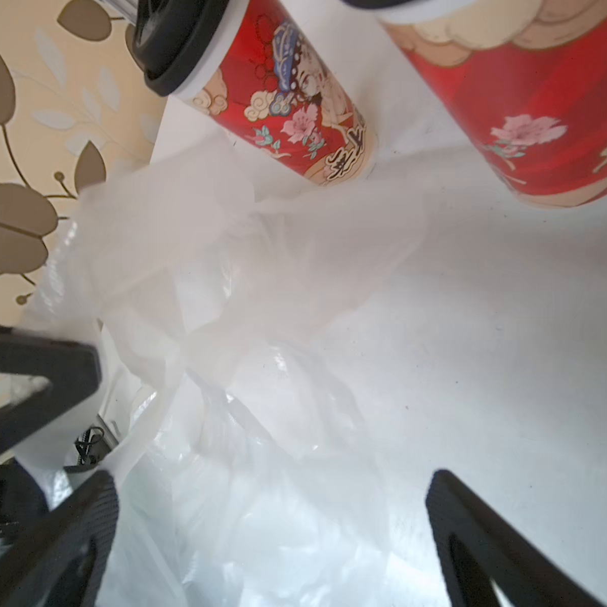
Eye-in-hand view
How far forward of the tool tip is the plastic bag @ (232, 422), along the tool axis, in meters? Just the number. 0.179
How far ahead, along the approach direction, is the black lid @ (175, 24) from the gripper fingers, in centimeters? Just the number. 14.2
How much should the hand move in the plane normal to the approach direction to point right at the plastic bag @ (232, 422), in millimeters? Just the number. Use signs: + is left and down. (+36, +157)
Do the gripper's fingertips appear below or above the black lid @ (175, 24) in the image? below
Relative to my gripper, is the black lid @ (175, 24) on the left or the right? left
